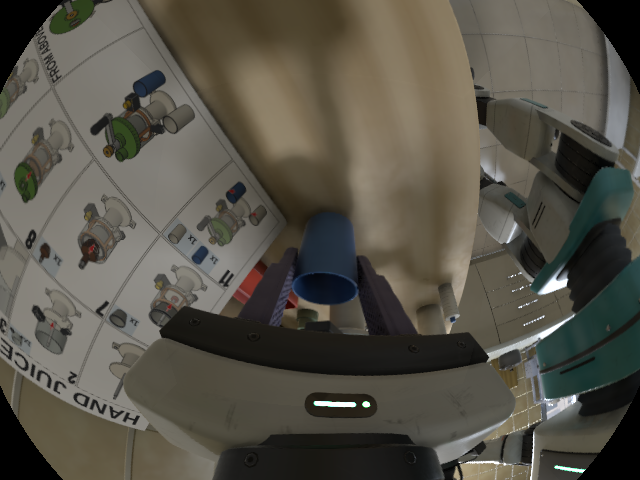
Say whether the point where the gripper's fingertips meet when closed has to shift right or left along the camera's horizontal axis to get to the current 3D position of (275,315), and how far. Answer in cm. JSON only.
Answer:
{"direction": "left", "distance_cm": 2.9}

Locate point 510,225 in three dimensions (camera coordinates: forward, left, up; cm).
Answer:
(38.2, -48.1, 3.7)

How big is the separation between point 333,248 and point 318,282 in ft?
0.18

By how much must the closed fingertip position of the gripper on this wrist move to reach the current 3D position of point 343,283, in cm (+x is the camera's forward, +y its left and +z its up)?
(-0.3, -1.7, -2.0)

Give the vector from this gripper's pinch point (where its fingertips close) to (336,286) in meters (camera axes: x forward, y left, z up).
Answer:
(0.000, -0.010, -0.024)

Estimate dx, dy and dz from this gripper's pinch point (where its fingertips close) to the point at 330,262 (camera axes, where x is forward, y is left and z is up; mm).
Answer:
(-45, -2, 5)

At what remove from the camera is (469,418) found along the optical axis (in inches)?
1.32

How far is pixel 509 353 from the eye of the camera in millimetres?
1009

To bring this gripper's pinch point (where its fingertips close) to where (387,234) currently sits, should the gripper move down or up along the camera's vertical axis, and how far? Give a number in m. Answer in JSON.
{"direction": "up", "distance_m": 0.029}

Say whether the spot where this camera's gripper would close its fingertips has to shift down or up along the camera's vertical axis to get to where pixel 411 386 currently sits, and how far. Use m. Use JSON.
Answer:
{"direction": "down", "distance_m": 0.021}

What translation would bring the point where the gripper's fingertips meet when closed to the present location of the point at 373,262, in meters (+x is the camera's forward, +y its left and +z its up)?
(0.066, -0.065, -0.007)

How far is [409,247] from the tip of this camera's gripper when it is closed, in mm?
113

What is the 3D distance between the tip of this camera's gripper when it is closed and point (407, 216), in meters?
0.10

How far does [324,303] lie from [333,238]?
0.212ft

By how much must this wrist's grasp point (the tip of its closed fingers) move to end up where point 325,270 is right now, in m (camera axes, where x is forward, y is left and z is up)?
(-0.050, 0.002, 0.000)

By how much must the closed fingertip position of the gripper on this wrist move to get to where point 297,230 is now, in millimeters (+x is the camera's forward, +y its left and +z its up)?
(33, 32, 33)

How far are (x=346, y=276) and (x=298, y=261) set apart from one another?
4.5 cm

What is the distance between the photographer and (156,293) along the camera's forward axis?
130mm

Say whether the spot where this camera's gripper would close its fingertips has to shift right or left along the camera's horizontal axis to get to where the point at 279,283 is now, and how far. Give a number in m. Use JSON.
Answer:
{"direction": "left", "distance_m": 0.032}

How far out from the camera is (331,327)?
199 mm
